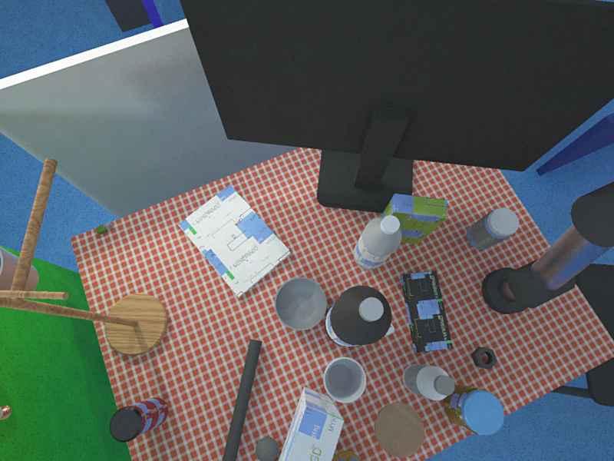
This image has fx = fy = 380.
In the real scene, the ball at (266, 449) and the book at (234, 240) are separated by 16.3 inches, point to point.
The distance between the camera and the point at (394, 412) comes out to 29.2 inches.
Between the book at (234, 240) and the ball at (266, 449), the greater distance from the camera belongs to the book.
